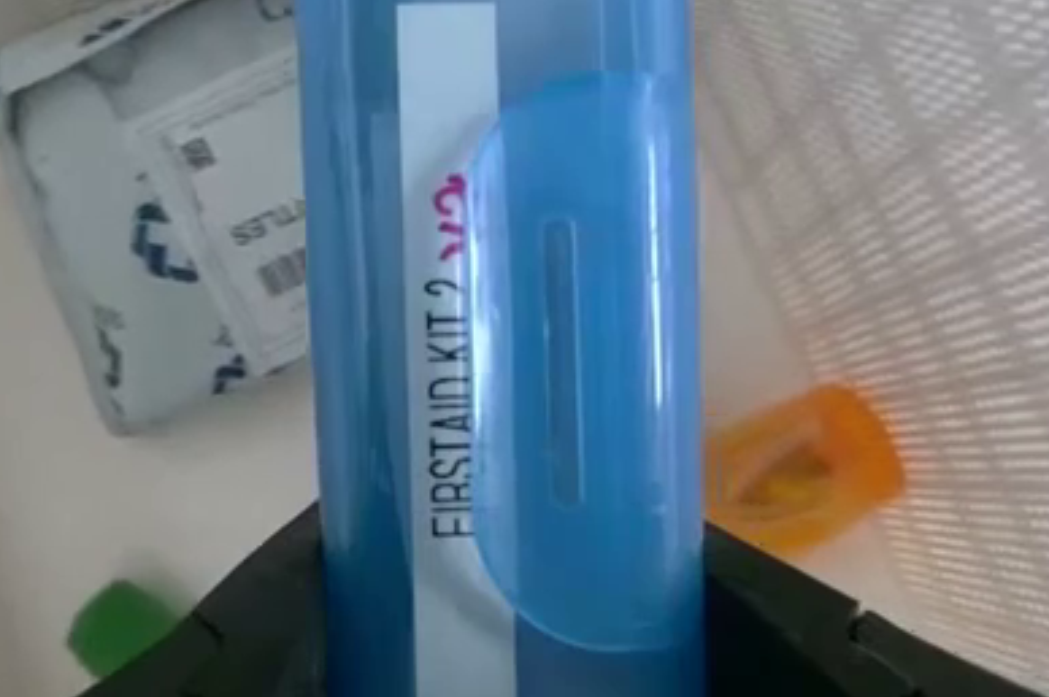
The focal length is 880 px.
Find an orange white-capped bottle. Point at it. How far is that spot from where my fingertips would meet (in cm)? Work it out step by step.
Where the fingertips would meet: pixel (516, 536), depth: about 10.9 cm
Orange white-capped bottle: pixel (807, 474), depth: about 24.3 cm
Forward = object depth - fingertip depth = 24.3 - 10.9 = 13.4 cm
Right of the fingertips: about 9.4 cm
Down from the fingertips: about 0.6 cm
Distance = sqrt(forward^2 + right^2 + down^2) = sqrt(13.4^2 + 9.4^2 + 0.6^2) = 16.4 cm
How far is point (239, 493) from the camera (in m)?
0.271
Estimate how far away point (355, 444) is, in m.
0.081
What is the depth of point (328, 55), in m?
0.082
